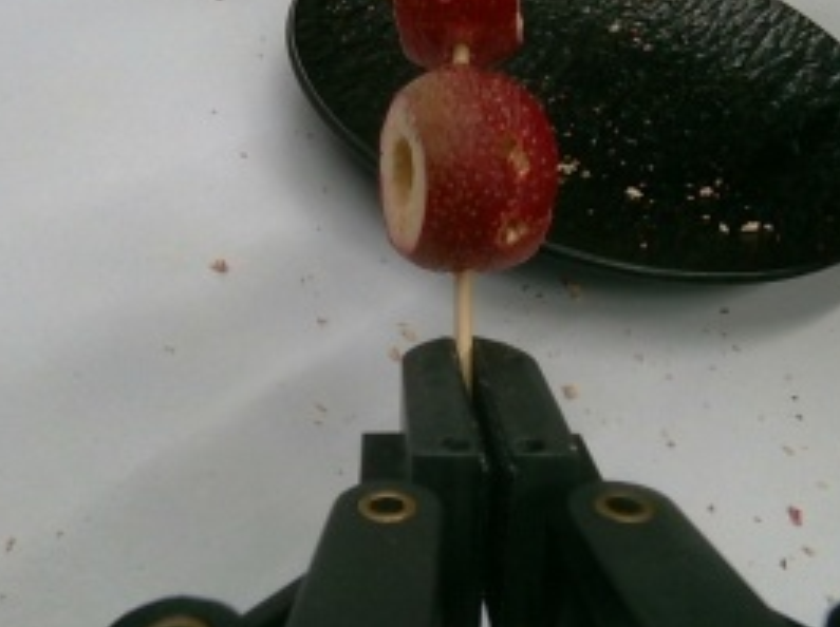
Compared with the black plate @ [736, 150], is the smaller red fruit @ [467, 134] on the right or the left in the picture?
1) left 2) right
1)
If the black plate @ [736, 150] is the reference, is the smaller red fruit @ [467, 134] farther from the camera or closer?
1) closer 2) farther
1)
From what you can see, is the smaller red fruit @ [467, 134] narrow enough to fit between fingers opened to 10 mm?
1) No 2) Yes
1)
